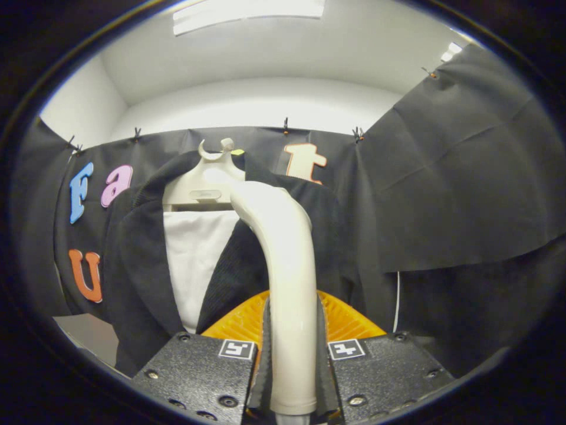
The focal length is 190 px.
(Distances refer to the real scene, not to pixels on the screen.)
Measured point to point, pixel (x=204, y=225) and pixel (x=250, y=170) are 10.5 centimetres apart.
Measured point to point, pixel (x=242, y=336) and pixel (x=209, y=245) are 15.6 centimetres apart.
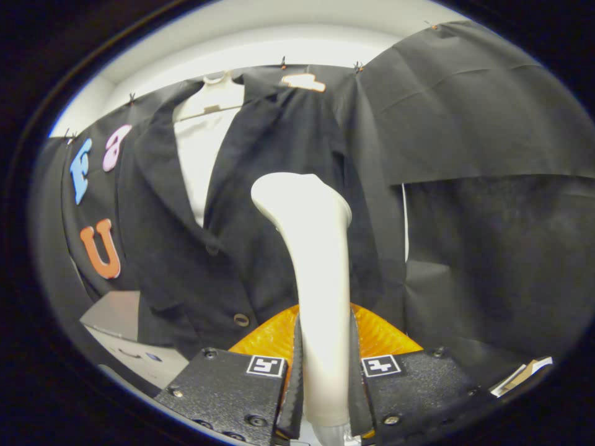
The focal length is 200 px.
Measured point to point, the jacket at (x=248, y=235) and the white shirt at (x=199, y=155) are 15.5 centimetres apart.
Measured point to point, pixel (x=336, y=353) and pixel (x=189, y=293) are 22.7 centimetres apart.
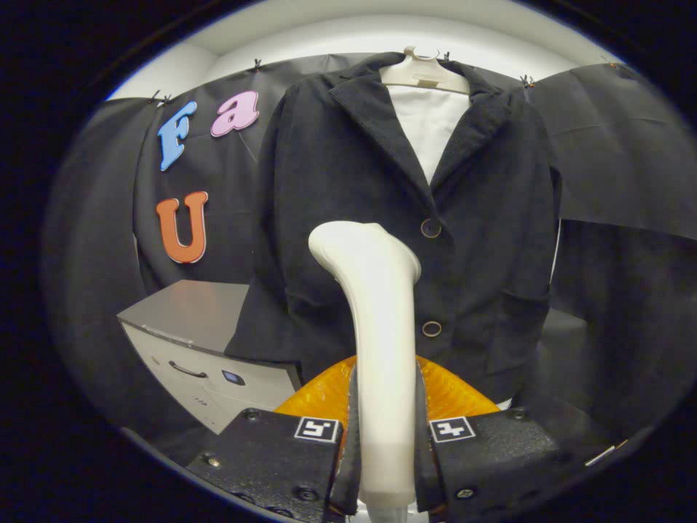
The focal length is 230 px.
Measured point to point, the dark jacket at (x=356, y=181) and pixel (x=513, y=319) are 26.7 centimetres apart.
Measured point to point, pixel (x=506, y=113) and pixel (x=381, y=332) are 34.5 centimetres apart.
